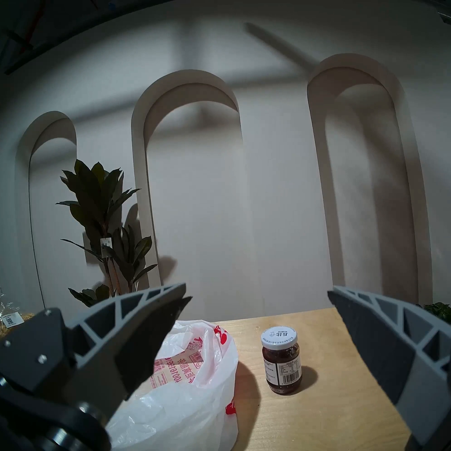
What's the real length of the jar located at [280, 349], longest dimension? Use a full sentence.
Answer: In real life, the jar located at [280, 349] is about 10.4 cm long.
